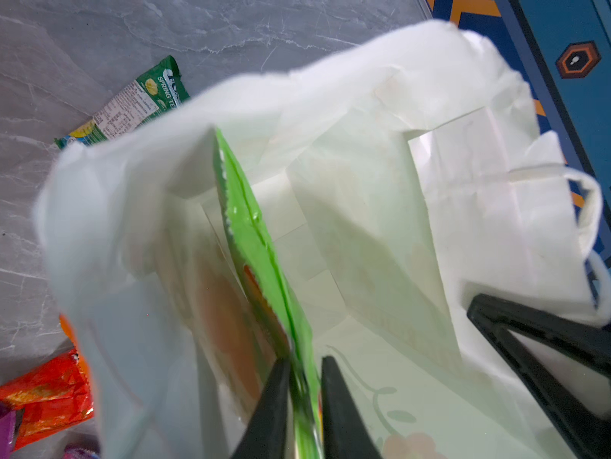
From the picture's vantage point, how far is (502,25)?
40.8 centimetres

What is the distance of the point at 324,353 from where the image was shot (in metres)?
0.25

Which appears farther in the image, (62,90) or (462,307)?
(62,90)

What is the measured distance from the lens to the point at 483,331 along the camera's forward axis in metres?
0.14

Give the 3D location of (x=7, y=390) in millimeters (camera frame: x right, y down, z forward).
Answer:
(-276, 139, 238)

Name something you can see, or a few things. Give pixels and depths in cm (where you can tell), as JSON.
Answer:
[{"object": "small green packet", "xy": [126, 107], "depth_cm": 26.7}, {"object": "large green packet", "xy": [261, 254]}]

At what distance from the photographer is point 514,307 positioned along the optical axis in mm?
120

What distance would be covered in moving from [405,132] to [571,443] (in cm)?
14.8

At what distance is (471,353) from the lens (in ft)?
0.50

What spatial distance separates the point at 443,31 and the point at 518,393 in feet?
0.54

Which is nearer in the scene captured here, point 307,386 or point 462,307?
point 307,386

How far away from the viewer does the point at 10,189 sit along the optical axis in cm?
26.9

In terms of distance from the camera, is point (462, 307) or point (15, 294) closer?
point (462, 307)

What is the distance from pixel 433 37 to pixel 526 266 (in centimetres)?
9.7

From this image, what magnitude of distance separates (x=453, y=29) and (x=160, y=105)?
28.6cm

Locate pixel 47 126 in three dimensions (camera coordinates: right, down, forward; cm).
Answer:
(-28.5, -10.7, 28.0)

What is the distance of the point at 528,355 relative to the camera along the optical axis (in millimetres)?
123

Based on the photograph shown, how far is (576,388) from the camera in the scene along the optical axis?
0.11 meters
